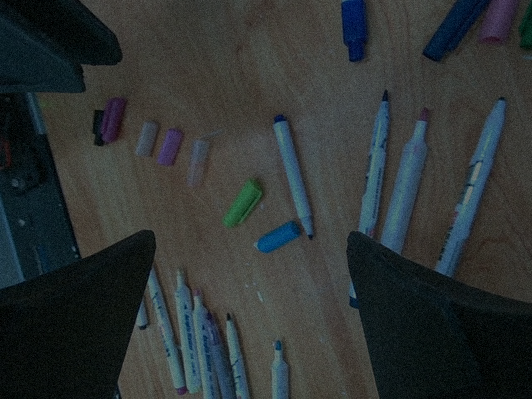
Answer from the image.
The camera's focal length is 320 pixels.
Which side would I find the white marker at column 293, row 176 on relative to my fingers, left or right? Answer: right
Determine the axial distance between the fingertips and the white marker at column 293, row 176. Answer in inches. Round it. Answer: 3
